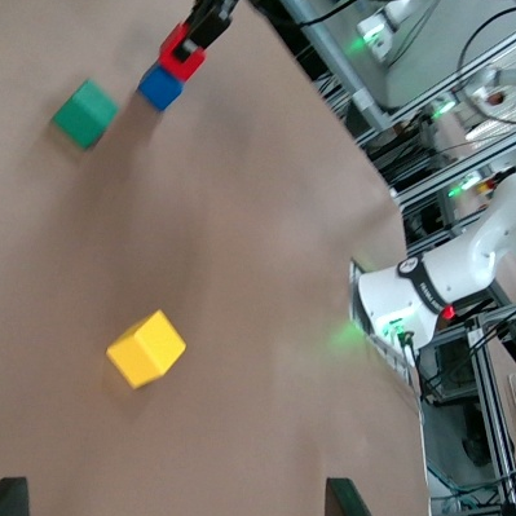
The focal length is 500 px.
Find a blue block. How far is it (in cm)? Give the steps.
Pixel: (159, 86)
Endpoints: (146, 73), (174, 100)
Size in pixels = sqrt((174 - 146)^2 + (100 - 73)^2) = 39 px
Real size ≈ 5.5 cm
Distance from the camera = focal length * real size / size in pixels = 500 * 5.5 / 39 = 70.5 cm
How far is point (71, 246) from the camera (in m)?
0.534
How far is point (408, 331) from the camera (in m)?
1.033
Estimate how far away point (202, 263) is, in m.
0.698
